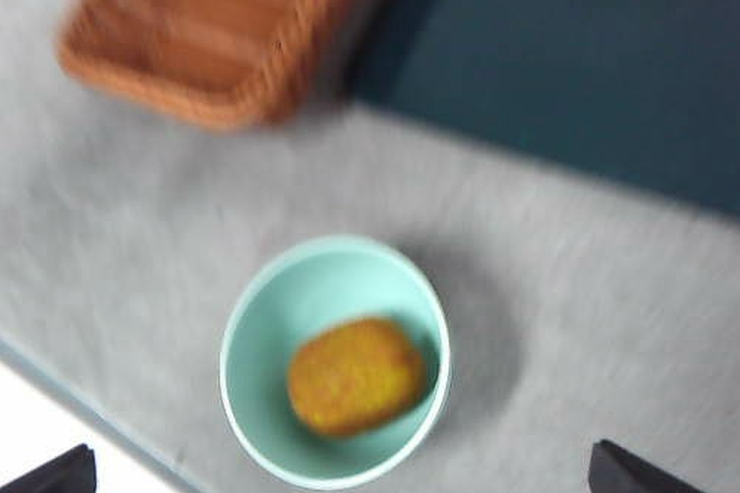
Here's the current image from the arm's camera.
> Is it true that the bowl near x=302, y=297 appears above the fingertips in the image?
Yes.
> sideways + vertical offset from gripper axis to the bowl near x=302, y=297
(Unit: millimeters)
Move 23 millimeters to the left and 56 millimeters down.
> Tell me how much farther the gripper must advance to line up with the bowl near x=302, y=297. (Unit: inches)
9.2 inches in the pointing direction.
